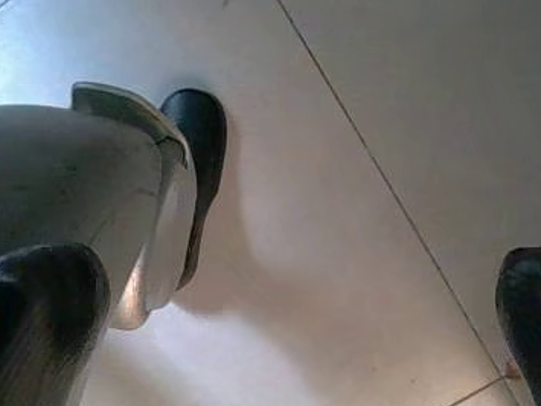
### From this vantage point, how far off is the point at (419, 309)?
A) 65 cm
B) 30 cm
A

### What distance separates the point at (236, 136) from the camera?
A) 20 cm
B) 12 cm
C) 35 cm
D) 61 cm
D

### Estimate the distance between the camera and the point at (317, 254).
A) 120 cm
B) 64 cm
B

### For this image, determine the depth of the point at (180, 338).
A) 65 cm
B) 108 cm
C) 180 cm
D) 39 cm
A

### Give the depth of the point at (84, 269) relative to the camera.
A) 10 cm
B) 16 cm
A

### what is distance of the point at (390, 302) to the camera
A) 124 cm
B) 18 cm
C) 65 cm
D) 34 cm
C

